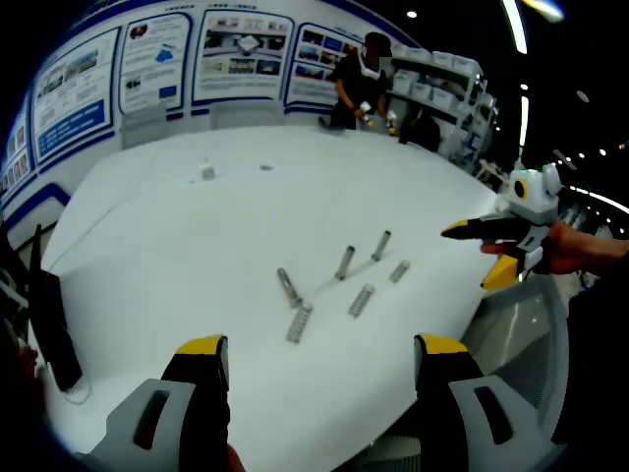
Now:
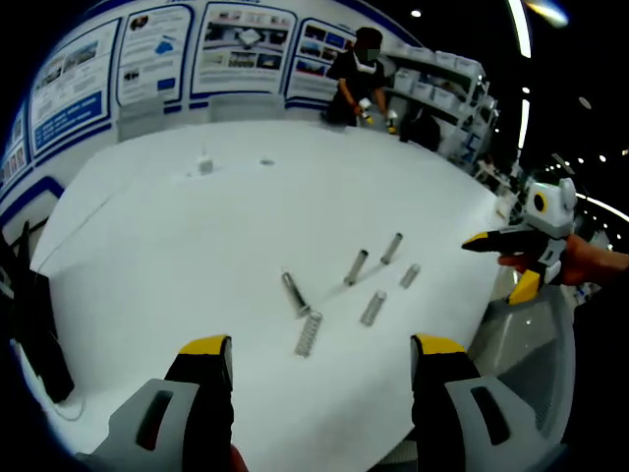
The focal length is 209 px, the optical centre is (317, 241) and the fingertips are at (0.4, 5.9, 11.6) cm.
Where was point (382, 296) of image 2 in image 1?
[370, 289]
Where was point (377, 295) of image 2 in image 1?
[365, 288]
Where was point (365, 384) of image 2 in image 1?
[352, 371]
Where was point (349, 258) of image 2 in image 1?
[339, 255]
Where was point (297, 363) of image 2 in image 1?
[288, 350]
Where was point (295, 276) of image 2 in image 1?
[289, 272]
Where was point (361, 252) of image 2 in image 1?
[348, 248]
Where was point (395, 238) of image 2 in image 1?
[384, 235]
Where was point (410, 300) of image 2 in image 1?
[399, 293]
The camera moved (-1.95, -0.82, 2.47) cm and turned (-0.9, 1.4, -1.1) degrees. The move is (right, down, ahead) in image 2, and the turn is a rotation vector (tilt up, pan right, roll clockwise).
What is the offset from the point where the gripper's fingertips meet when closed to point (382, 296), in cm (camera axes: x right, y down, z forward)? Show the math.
Same point in image 1: (370, 289)
Lens distortion: too large to triangulate
Depth ≈ 25.7 cm
Right of the camera ≈ 8.5 cm
Down from the camera ≈ 7.2 cm
Offset = (right, down, depth) - fingertips = (8.5, 7.2, 25.7) - (0.4, 5.9, 11.6) = (8.1, 1.3, 14.1) cm
Between the fingers? no
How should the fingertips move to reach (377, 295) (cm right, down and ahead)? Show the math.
Same point in image 1: (365, 288)
Lens distortion: too large to triangulate
Depth ≈ 25.6 cm
Right of the camera ≈ 7.8 cm
Down from the camera ≈ 7.0 cm
Offset = (right, down, depth) - fingertips = (7.8, 7.0, 25.6) - (0.4, 5.9, 11.6) = (7.4, 1.1, 14.0) cm
Between the fingers? no
